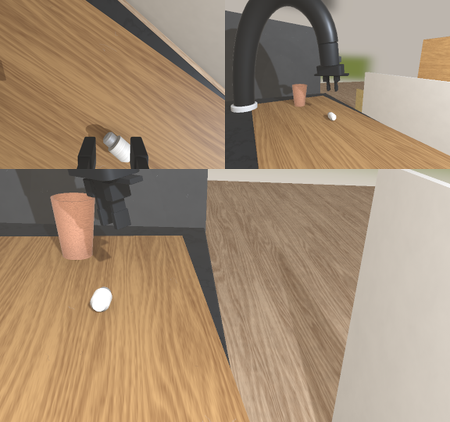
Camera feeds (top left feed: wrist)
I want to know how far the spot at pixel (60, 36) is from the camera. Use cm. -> approx. 20.2 cm
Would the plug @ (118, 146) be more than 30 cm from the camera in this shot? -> no
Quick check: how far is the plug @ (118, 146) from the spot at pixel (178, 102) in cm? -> approx. 10.6 cm
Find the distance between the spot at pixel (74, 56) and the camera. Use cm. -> approx. 20.4 cm
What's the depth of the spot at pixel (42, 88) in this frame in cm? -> approx. 20.1 cm
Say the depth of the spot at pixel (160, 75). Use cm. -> approx. 21.3 cm
